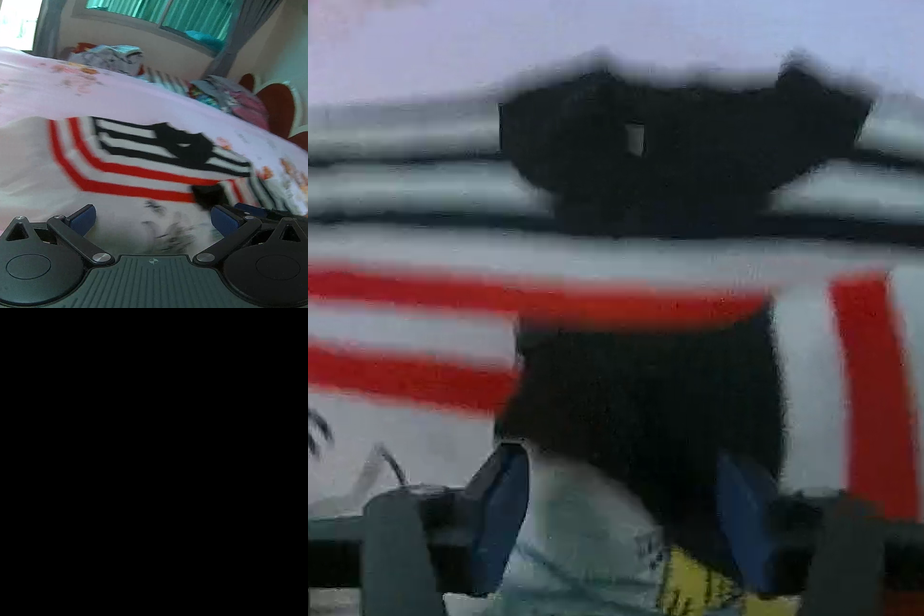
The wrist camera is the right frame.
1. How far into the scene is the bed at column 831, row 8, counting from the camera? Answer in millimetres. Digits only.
349
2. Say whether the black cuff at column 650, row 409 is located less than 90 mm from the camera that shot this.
No
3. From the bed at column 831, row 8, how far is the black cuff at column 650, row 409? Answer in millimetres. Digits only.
285
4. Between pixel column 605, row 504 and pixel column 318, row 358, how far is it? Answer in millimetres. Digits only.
112
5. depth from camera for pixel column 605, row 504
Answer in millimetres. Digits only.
165
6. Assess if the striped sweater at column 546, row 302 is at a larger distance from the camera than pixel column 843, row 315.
Yes
